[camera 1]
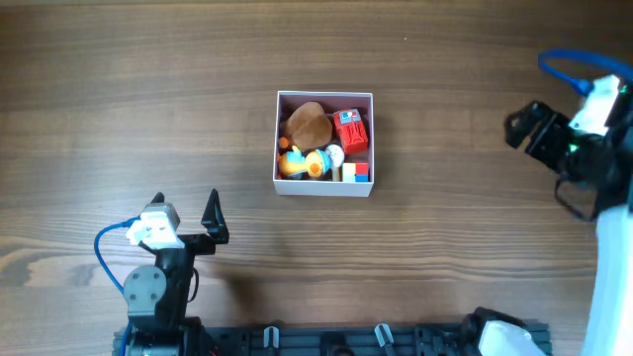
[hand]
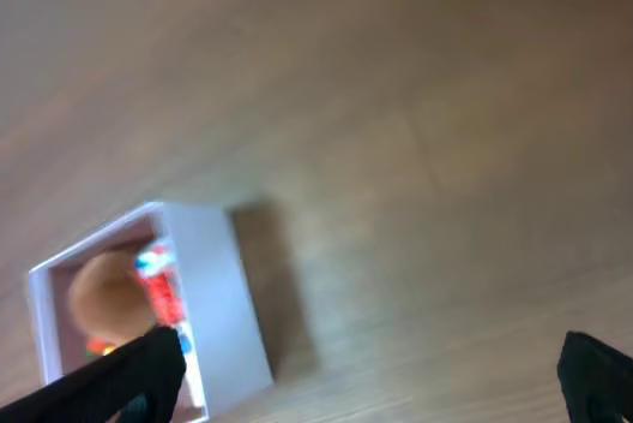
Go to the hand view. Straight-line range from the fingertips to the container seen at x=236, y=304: 32.6 centimeters.
